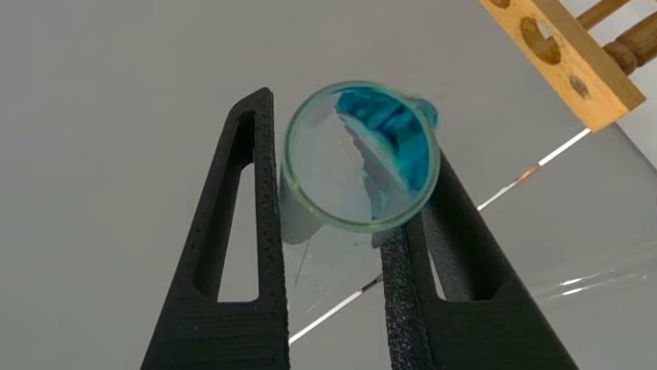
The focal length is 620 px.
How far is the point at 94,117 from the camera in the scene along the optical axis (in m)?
0.475

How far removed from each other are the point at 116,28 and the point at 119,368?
0.866 feet

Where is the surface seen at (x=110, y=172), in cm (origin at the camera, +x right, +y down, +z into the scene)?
(-17.0, -1.0, 47.0)

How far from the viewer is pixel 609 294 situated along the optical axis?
0.433 metres

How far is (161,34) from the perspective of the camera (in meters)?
0.476

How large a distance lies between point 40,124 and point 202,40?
0.148m

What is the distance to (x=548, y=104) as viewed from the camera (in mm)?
446

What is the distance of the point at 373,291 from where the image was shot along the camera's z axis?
0.442m

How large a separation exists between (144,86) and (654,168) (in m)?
0.372

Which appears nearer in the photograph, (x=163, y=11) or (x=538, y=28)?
(x=538, y=28)

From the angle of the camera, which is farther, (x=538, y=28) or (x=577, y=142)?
(x=577, y=142)

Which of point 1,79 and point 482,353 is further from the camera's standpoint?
point 1,79

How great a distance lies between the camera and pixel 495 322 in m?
0.081

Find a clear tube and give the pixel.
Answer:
[358, 156]

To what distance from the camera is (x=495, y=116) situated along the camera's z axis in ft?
1.468

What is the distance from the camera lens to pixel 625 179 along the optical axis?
0.439 meters

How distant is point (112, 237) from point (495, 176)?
0.286 m

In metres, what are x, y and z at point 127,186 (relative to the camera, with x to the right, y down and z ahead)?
(-0.155, 0.001, 0.468)
